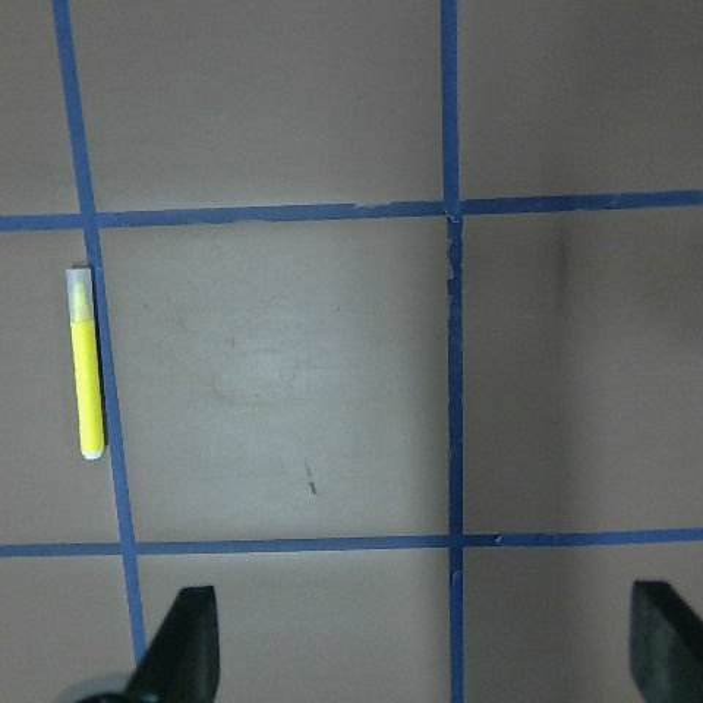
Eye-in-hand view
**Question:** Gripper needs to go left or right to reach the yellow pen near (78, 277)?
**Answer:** Looks like left.

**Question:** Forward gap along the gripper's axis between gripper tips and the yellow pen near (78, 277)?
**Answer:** I'd say 30.1 centimetres.

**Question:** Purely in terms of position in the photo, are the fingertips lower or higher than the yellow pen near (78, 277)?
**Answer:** The fingertips are lower in the photo.

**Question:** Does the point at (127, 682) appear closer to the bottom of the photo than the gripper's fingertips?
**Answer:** Yes.

